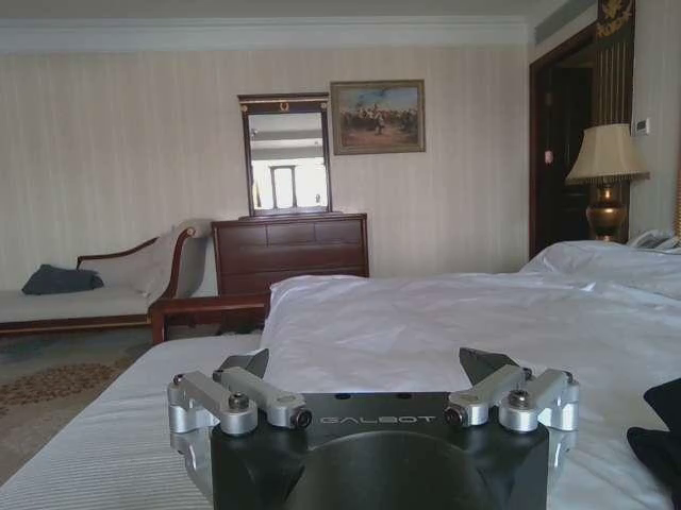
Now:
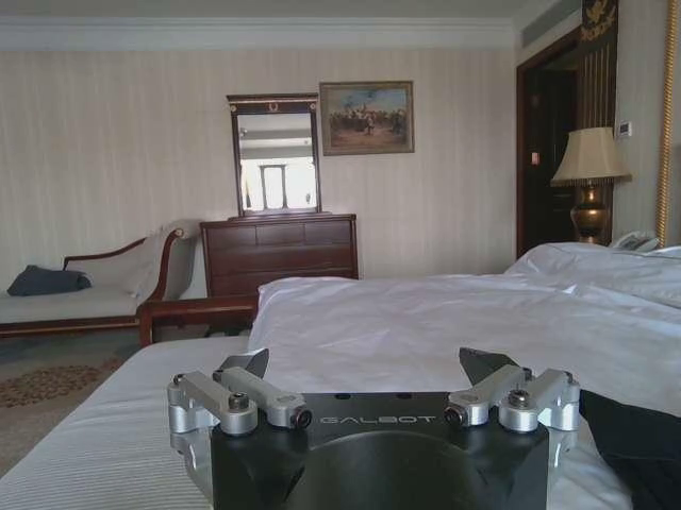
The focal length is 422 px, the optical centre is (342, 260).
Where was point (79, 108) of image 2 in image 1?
[92, 109]
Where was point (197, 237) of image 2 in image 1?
[208, 236]
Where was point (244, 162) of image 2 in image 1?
[254, 162]
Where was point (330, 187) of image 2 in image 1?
[341, 187]
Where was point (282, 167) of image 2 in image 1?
[292, 167]
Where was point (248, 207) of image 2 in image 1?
[258, 207]
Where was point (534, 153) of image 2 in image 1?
[548, 152]
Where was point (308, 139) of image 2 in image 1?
[318, 140]
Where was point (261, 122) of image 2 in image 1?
[272, 123]
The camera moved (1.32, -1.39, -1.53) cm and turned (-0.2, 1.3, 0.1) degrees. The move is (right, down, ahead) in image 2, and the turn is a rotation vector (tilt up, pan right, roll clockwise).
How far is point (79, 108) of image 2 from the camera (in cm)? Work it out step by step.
In image 1: (92, 109)
Lens distortion: small
Corrected for the turn = (92, 109) rotated by (0.2, -1.3, -0.1) degrees = (78, 106)
Disparity in y = 106 - 108 = -2 px, too small to triangulate
Depth by eye ≈ 330.6 cm
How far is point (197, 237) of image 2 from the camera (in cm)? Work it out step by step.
In image 1: (208, 236)
Lens distortion: small
Corrected for the turn = (208, 236) rotated by (0.2, -1.3, -0.1) degrees = (197, 235)
Disparity in y = 235 - 237 = -2 px, too small to triangulate
Depth by eye ≈ 331.9 cm
